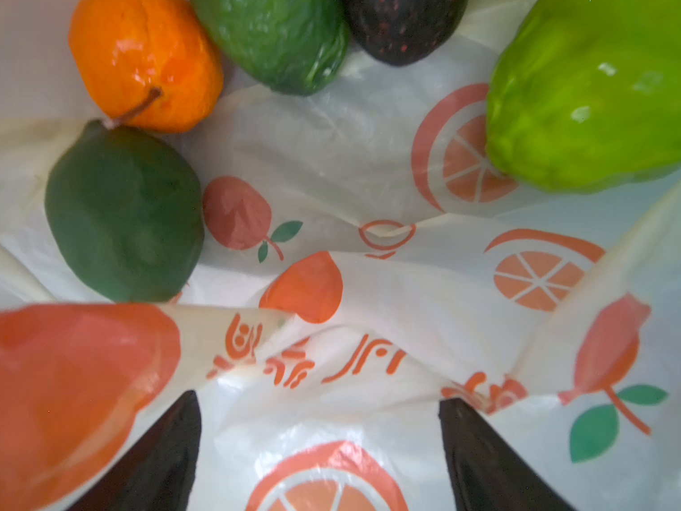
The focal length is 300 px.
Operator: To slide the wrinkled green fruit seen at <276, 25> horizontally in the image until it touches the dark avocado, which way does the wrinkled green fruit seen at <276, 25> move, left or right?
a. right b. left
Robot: a.
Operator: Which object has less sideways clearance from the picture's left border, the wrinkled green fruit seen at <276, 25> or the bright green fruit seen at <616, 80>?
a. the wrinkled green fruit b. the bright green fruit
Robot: a.
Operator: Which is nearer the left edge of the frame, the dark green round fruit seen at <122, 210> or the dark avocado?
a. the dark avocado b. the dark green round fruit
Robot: b.
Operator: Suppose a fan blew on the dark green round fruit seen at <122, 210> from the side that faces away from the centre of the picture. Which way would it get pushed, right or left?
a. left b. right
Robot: b.
